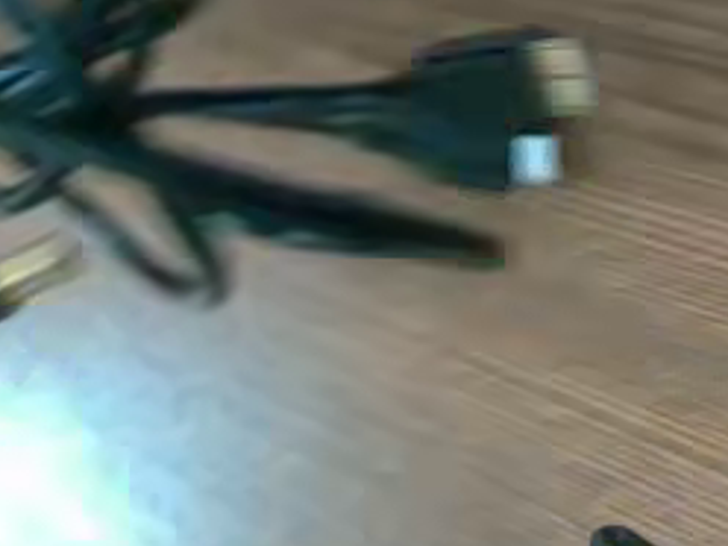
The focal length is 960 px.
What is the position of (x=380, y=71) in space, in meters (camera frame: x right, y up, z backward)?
(0.004, 0.061, -0.287)

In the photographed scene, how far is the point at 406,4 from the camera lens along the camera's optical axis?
28.6 cm

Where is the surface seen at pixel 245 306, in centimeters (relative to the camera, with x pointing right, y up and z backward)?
(-3.8, -1.0, -29.7)

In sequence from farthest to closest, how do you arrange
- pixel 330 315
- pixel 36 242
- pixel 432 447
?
pixel 36 242 > pixel 330 315 > pixel 432 447

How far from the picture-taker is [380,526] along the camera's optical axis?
267 millimetres

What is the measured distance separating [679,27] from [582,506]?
0.122 metres

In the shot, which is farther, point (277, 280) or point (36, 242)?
point (36, 242)

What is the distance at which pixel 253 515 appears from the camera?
11.24 inches

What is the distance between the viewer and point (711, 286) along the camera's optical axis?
0.237 meters

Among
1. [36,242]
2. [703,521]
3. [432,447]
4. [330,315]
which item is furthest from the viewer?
[36,242]

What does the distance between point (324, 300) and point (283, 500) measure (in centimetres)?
5.9

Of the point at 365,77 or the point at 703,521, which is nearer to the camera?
the point at 703,521

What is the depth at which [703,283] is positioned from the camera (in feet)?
0.780

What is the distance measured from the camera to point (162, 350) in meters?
0.309

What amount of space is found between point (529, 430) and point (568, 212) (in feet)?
0.187

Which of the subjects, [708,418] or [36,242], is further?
[36,242]

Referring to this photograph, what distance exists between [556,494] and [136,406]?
139mm

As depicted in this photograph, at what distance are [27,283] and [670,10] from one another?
0.234 metres

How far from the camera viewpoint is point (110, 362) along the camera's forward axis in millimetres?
320

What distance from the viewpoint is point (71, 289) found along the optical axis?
0.333 meters

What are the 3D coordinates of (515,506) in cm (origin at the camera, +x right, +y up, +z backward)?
(3.7, -5.9, -25.1)

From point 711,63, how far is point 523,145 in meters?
0.049

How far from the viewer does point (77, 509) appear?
0.318 meters
